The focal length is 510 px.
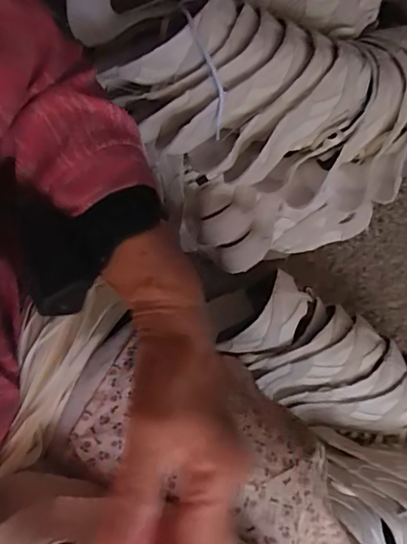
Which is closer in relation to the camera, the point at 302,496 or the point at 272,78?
the point at 302,496

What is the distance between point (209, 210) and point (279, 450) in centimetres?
31.7

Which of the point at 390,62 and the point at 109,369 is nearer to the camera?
the point at 109,369

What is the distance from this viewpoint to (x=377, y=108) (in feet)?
1.940

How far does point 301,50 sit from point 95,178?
1.154ft

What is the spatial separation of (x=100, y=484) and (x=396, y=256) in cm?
66.7

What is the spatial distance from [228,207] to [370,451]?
1.255 ft

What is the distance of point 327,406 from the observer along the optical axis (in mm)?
732

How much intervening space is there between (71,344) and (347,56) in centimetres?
41.7

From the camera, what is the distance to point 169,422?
245 mm

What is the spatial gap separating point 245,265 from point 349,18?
31.2cm

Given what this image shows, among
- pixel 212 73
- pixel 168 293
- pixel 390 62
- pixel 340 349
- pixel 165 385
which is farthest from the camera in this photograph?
pixel 340 349

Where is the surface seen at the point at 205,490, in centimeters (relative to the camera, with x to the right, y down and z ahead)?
(-0.1, 10.3, 25.2)

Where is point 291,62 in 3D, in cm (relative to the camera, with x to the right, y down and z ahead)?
(8.7, -21.6, 53.2)

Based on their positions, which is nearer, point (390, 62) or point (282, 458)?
point (282, 458)

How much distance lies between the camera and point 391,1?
63.2cm

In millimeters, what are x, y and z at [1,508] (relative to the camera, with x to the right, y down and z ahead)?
(-135, 157, 333)

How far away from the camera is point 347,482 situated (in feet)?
2.231

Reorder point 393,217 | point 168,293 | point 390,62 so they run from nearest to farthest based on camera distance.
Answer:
point 168,293 < point 390,62 < point 393,217

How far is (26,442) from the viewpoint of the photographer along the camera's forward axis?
0.375 metres

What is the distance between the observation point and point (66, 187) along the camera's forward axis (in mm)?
297

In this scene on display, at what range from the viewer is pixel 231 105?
0.546m

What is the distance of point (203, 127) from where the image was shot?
0.569m
